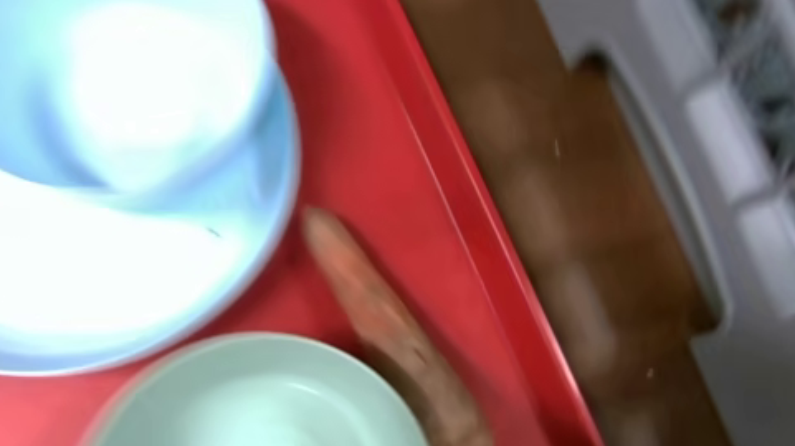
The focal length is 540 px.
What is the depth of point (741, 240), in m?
0.219
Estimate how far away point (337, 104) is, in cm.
25.3
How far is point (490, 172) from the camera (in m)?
0.261
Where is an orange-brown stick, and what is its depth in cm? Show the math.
Pixel: (409, 360)
Edges: (372, 352), (418, 326)
Apparent size = sqrt((418 - 372)**2 + (352 - 326)**2) = 53 px
True size ~ 2.1 cm
Distance from the camera = focal length * true size / apparent size = 540 * 2.1 / 53 = 21.4 cm
